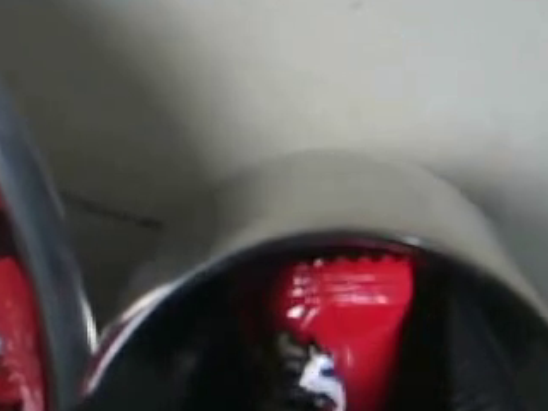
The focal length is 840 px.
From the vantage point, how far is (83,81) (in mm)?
176

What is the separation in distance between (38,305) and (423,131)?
8.2 centimetres

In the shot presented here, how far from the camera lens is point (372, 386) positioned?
10.5 cm

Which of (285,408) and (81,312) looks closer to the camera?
(285,408)

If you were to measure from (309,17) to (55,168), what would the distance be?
61mm

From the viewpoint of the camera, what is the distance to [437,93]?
17.3 centimetres

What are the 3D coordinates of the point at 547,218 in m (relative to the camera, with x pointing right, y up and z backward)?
(0.058, -0.003, -0.177)

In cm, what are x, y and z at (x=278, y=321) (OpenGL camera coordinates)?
(0.1, -1.4, -10.6)

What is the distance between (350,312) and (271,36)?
0.277ft

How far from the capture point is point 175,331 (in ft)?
0.333

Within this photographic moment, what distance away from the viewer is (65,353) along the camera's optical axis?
0.481 feet

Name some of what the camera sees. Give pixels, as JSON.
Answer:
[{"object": "cup", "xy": [315, 192]}]

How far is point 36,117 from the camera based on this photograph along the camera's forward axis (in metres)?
0.178

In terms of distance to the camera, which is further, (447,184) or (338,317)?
(447,184)

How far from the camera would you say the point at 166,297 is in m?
0.106

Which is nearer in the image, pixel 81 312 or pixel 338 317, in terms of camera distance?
pixel 338 317

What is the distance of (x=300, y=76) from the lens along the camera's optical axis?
0.571ft

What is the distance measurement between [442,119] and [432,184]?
1.4cm
